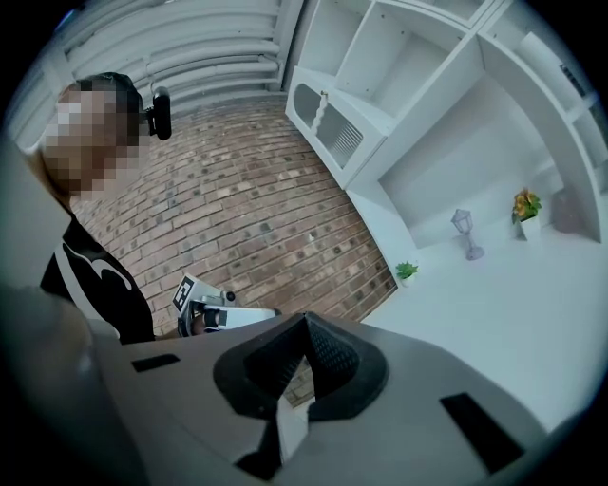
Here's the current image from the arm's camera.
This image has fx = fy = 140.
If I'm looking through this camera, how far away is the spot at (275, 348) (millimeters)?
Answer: The spot at (275, 348) sits about 69mm away.
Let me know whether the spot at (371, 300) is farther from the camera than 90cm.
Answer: Nope
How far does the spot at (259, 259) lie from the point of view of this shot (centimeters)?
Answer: Its depth is about 56.4cm.
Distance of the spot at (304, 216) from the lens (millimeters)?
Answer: About 675mm.
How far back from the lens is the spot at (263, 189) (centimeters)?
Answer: Looks like 66.1cm.
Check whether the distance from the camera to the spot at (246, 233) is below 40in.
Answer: Yep
